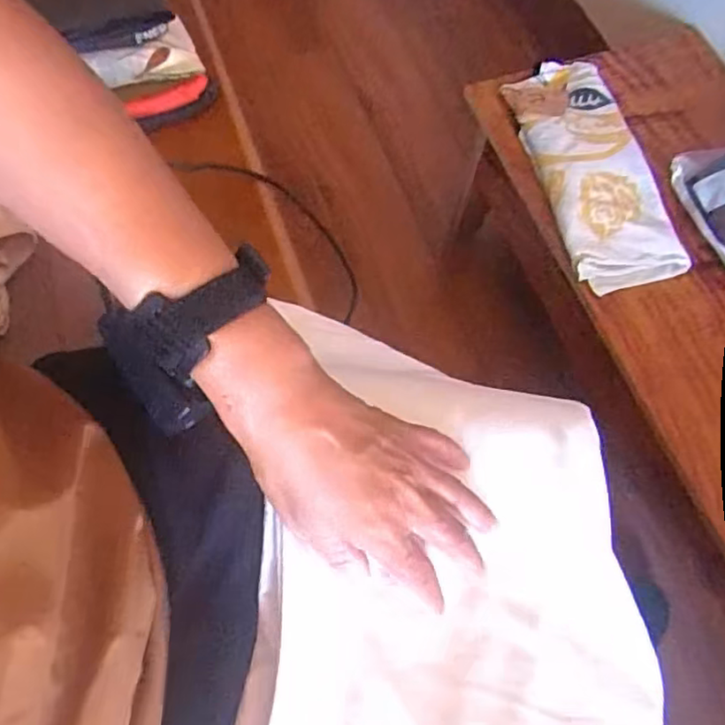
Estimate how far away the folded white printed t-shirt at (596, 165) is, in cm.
89.5
